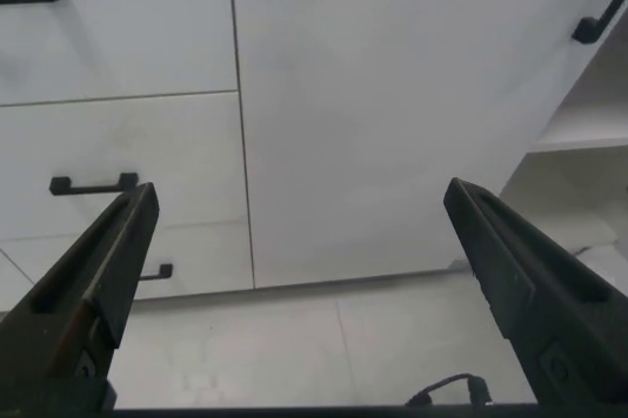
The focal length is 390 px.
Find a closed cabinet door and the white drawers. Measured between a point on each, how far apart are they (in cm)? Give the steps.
Closed cabinet door: at (372, 125), depth ≈ 47.4 cm
White drawers: at (77, 135), depth ≈ 43.7 cm
Difference in the image plane ≈ 34.6 cm
Depth difference = 47.4 - 43.7 = 3.7 cm
Total distance = √(difference in the image plane² + depth difference²) = √(34.6² + 3.7²) = 34.8 cm
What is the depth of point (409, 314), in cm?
83.9
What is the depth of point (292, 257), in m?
0.688
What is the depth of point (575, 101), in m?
0.672
